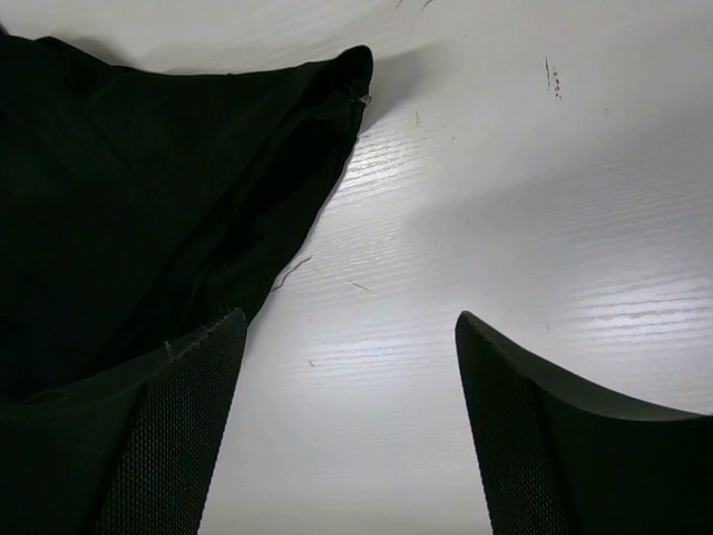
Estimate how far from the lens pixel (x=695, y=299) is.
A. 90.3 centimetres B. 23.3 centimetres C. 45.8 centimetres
B
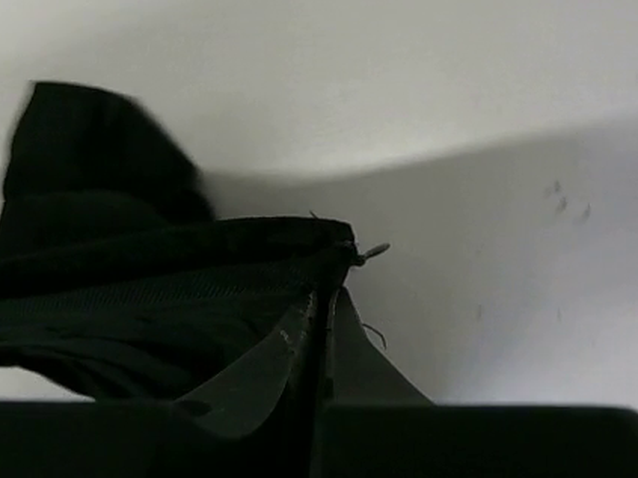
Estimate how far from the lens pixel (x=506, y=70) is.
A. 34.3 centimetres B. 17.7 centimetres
A
